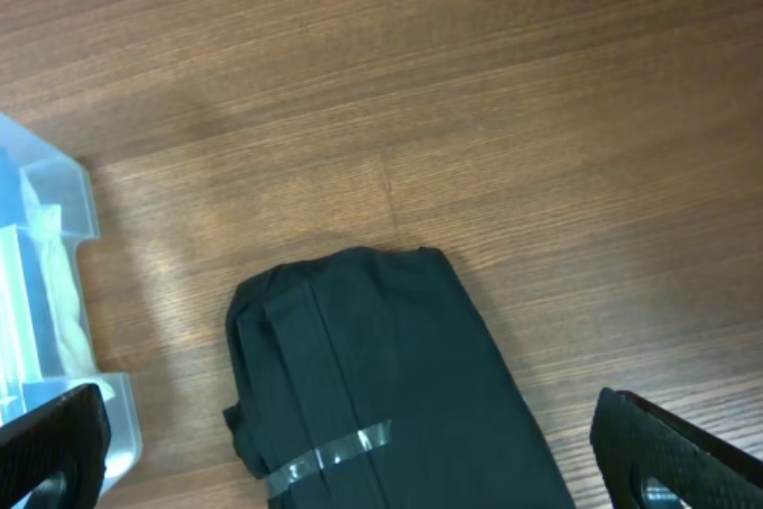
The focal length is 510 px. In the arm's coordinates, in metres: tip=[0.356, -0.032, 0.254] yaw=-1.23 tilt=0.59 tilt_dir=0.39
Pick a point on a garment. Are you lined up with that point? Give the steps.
Garment: pixel (361, 345)
Where the gripper would land: (376, 339)
Offset right in the image ≈ -0.009 m
Offset up in the image ≈ -0.004 m
Image right, in the arm's axes = (cos(yaw), sin(yaw)) = (cos(-1.23), sin(-1.23)) = (0.334, -0.942)
Image up, in the arm's axes = (-sin(yaw), cos(yaw)) = (0.942, 0.334)
Move = offset right · image right + offset up · image up = -0.009 · (0.334, -0.942) + (-0.004) · (0.942, 0.334) = (-0.007, 0.007) m
New position = tip + move = (0.356, -0.032) + (-0.007, 0.007) = (0.349, -0.025) m
Distance to move = √((-0.007)² + 0.007²) = 0.010 m
Lined up (within 0.02 m)? 0.010 < 0.02, so yes
